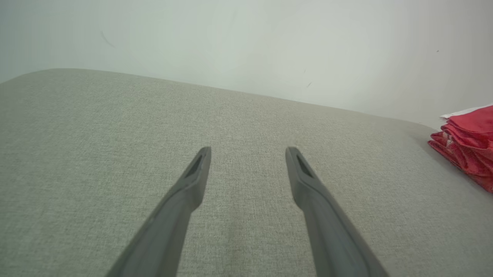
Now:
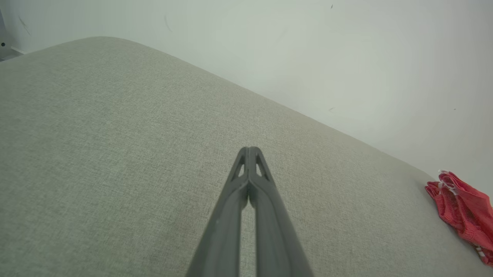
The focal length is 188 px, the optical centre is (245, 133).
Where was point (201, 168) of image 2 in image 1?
[143, 206]
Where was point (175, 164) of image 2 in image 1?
[106, 210]
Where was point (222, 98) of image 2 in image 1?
[173, 106]
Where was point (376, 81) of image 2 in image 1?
[348, 42]
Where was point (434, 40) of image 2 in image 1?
out of view
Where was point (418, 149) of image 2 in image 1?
[410, 101]
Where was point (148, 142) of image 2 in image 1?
[68, 190]
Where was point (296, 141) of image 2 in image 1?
[270, 132]
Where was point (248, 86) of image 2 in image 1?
[215, 83]
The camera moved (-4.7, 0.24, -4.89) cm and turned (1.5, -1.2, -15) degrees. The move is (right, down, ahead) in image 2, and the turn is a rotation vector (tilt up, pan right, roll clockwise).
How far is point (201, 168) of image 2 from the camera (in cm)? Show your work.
In image 1: (143, 206)
Lens distortion: small
Corrected for the turn = (143, 206) rotated by (-1.5, 1.2, 15) degrees = (131, 182)
Parallax in x = 131 - 201 = -70 px
Pixels from centre = 131 - 245 = -114 px
Depth = (focal length * move right - pixels from centre * move ahead) / parallax = (188 * (-4.7) - (-114) * (-4.89)) / (-70) = (-883.6 - 557.46) / (-70) = -1441.06 / (-70) = 20.6 cm
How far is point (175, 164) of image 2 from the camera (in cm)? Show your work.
In image 1: (106, 210)
Lens distortion: small
Corrected for the turn = (106, 210) rotated by (-1.5, 1.2, 15) degrees = (95, 176)
Parallax in x = 95 - 175 = -80 px
Pixels from centre = 95 - 245 = -150 px
Depth = (focal length * move right - pixels from centre * move ahead) / parallax = (188 * (-4.7) - (-150) * (-4.89)) / (-80) = (-883.6 - 733.5) / (-80) = -1617.1 / (-80) = 20.2 cm
